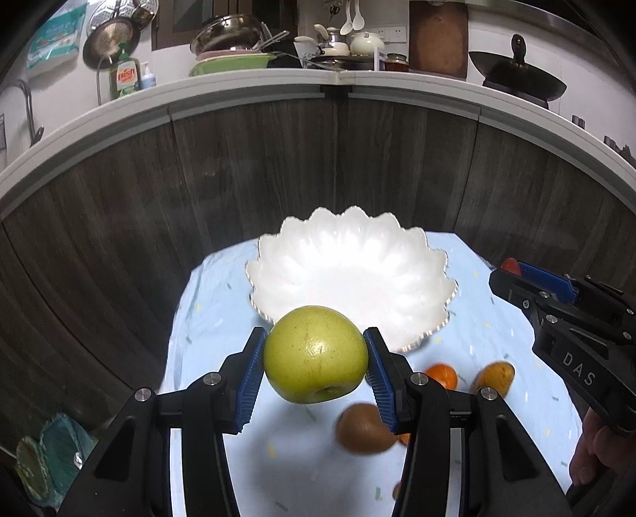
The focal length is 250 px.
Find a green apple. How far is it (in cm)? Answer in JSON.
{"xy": [315, 354], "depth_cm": 9.0}
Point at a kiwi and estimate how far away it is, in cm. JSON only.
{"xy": [360, 430], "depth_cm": 18.0}
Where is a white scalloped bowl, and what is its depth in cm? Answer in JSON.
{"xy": [421, 318], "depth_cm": 29.9}
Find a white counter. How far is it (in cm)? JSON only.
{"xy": [253, 86], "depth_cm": 37.3}
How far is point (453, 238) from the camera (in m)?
0.47
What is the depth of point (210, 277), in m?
0.39
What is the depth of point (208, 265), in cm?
41.2
